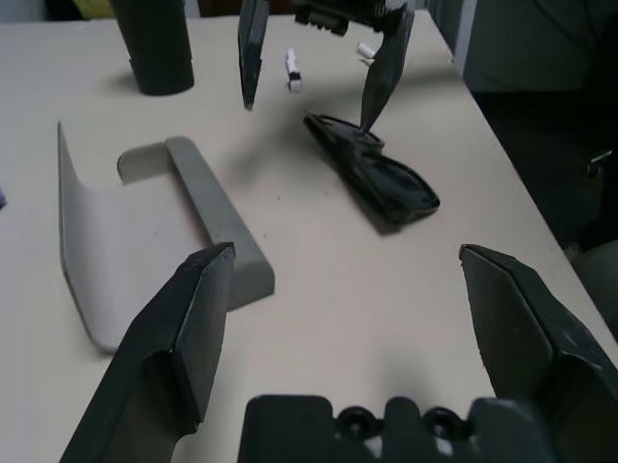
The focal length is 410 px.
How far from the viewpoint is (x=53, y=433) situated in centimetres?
15.8

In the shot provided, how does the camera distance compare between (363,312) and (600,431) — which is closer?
(600,431)

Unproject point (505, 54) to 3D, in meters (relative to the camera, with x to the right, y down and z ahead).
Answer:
(0.998, -0.898, 2.002)

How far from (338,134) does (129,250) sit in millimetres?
169

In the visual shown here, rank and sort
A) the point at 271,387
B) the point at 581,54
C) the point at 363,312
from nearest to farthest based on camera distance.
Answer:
the point at 271,387 < the point at 363,312 < the point at 581,54

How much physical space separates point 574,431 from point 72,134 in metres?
0.426

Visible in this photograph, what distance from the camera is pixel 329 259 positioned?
22.6cm

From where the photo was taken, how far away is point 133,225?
259 mm

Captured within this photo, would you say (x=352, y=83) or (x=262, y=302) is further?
(x=352, y=83)

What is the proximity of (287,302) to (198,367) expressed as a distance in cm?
11.5

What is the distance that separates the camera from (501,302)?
9.6 centimetres

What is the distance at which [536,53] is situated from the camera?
77.71 inches

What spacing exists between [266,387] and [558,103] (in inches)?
97.32

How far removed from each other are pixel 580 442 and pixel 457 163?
0.826ft

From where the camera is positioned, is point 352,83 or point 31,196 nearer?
point 31,196

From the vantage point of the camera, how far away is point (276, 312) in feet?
0.655

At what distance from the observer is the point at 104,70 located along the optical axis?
0.525 m

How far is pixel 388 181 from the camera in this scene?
10.26 inches

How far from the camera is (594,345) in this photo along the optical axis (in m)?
0.075

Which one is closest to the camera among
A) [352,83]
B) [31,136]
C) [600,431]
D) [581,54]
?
[600,431]

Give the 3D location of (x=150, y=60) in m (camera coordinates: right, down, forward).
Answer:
(-0.166, -0.179, 0.419)

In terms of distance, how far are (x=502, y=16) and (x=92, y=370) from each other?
2287 mm

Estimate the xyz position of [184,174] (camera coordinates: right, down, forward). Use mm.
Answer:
(-77, -36, 251)
